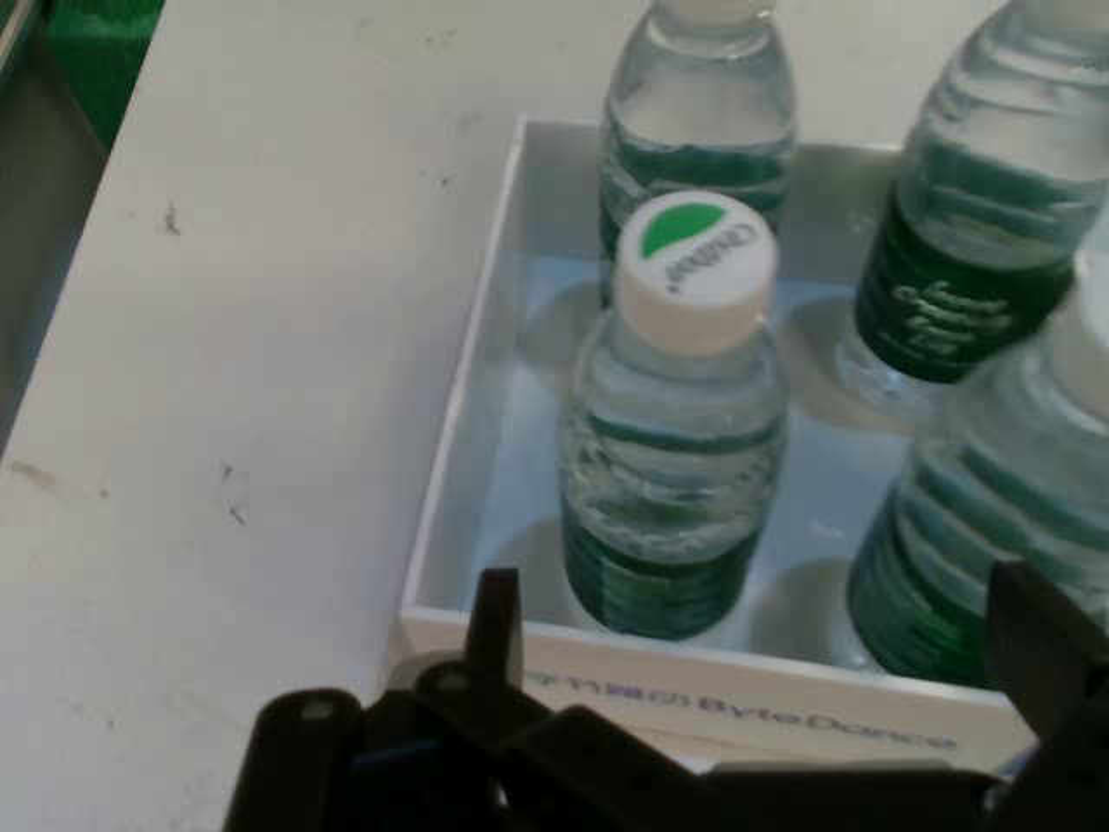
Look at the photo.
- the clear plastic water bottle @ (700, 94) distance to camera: 293 millimeters
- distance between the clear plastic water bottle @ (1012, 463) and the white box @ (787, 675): 87 millimeters
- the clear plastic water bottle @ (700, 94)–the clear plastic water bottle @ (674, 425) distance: 107 millimeters
